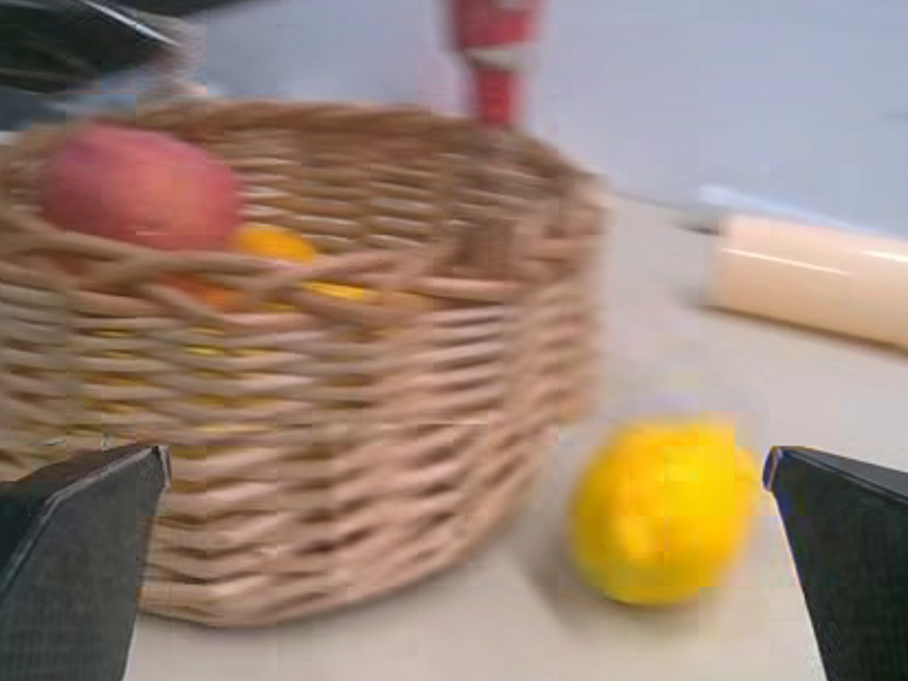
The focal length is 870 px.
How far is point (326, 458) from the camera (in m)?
0.207
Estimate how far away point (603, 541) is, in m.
0.242
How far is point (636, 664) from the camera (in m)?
0.228
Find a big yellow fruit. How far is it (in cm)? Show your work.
Position in the image: (665, 499)
Edges: (661, 425), (661, 603)
Span in pixels = 603 - 425 = 178 px
Real span ≈ 5.2 cm
Depth = focal length * real span / span in pixels = 870 * 5.2 / 178 = 25.4 cm
